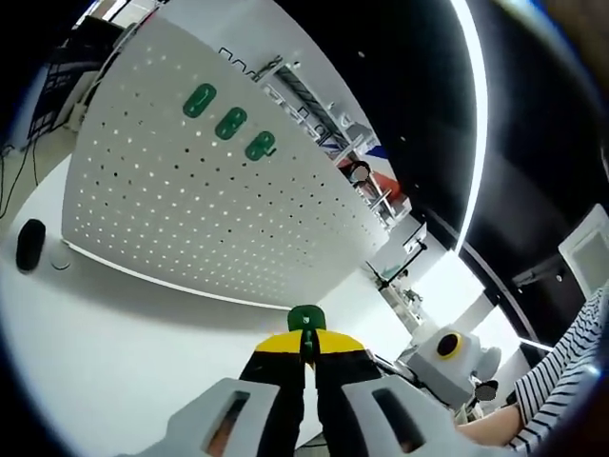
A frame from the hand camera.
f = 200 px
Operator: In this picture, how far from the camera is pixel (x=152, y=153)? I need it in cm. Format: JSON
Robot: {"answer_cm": 17.9}
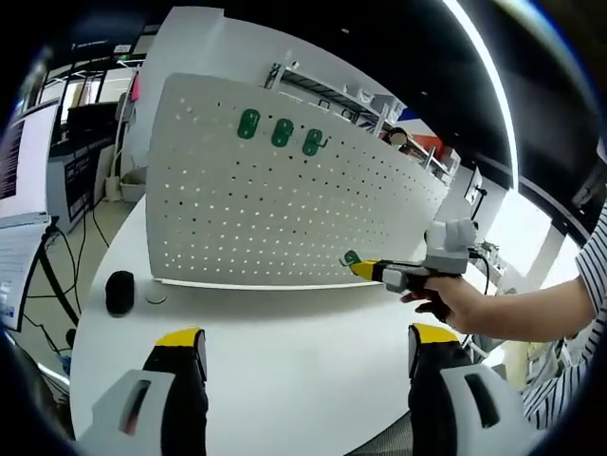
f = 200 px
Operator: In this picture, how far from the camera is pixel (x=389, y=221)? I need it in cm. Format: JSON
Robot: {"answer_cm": 46.2}
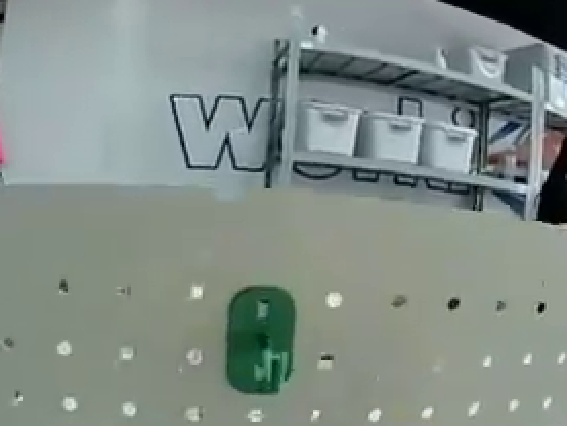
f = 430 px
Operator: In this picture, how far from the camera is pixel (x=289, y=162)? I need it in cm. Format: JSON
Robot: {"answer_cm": 211.1}
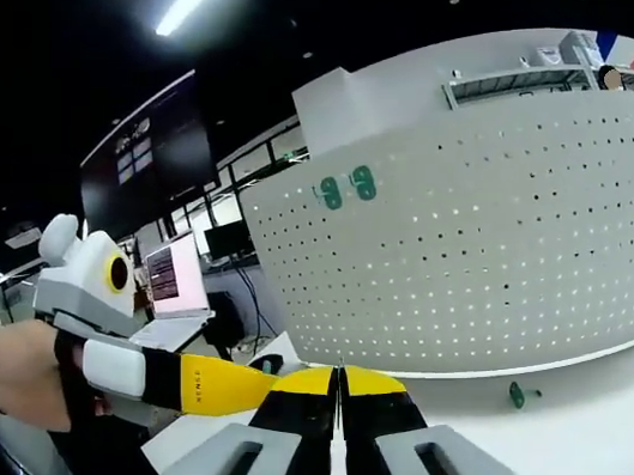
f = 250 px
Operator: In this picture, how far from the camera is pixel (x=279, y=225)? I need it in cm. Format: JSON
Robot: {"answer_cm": 41.5}
